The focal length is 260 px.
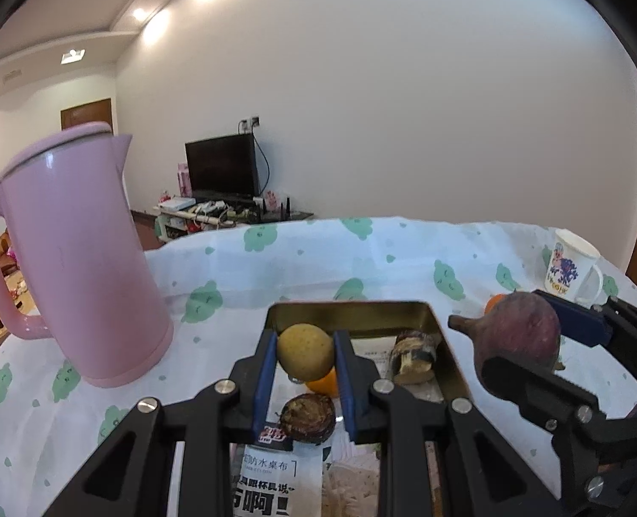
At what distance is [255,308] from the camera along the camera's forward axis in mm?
288

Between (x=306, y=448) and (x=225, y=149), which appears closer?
(x=306, y=448)

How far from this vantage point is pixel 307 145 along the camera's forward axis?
146.3 cm

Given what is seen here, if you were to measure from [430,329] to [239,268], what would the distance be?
8.91 inches

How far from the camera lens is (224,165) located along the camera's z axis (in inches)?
66.14

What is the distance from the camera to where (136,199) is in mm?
3015

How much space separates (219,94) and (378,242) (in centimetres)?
196.7

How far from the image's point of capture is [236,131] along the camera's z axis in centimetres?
168.1

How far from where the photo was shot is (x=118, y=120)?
8.550ft

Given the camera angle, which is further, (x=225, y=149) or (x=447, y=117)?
(x=225, y=149)

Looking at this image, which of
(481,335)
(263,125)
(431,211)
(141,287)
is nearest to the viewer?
(481,335)

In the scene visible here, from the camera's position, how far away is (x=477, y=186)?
3.540 feet

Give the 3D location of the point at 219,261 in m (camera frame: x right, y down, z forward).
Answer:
(-0.123, 0.003, 0.309)

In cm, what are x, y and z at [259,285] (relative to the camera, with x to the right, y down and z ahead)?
(-7.1, 3.2, 30.7)

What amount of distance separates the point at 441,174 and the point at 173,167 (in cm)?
239.1

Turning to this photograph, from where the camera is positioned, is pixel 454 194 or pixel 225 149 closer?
pixel 454 194

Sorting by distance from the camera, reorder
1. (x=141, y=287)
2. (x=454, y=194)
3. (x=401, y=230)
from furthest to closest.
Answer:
(x=454, y=194)
(x=401, y=230)
(x=141, y=287)

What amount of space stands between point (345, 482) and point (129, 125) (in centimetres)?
396.3

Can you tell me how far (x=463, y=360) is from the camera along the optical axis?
21.4cm

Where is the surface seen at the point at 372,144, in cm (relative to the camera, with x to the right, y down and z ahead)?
(29.2, -60.9, 127.7)

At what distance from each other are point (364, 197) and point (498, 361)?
1417 millimetres

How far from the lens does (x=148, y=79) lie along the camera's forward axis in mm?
1947

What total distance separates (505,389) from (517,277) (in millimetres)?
371
